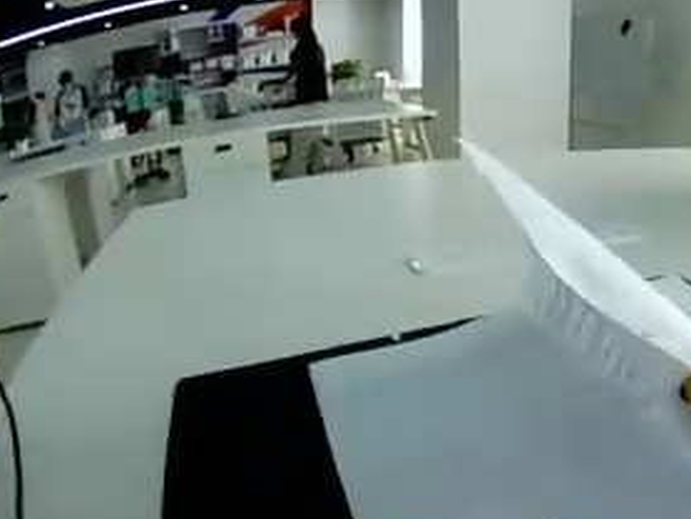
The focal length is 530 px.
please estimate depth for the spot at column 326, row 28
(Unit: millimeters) 6671
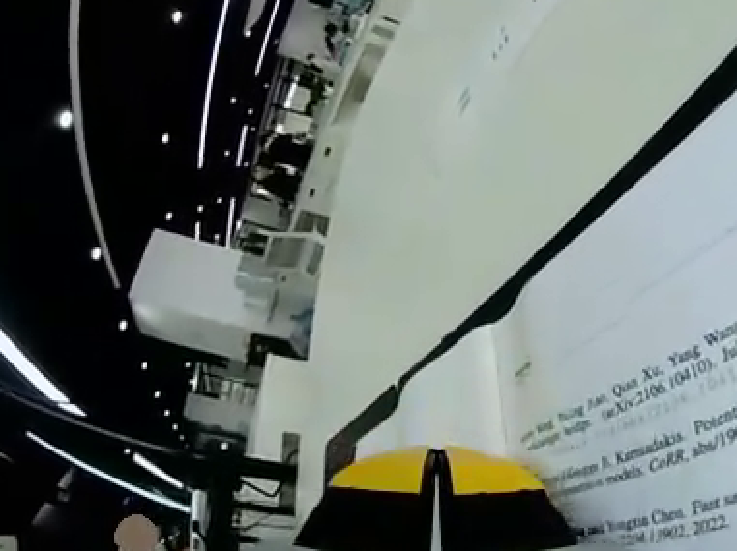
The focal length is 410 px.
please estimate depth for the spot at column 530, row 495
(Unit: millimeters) 78
